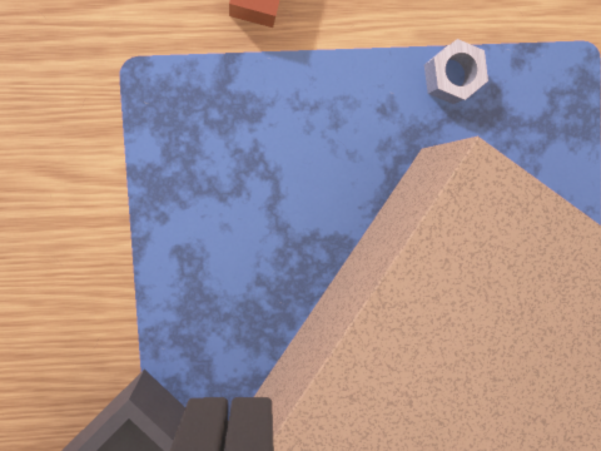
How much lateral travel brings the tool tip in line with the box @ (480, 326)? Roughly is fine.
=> 12 centimeters to the right
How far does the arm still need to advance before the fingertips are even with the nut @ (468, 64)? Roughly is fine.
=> 18 centimeters
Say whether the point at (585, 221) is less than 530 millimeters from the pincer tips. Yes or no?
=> Yes
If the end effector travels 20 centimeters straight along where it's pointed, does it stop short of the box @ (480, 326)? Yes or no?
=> No
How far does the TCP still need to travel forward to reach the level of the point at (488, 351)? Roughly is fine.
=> 11 centimeters
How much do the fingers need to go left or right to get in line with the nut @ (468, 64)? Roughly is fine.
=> 14 centimeters to the right
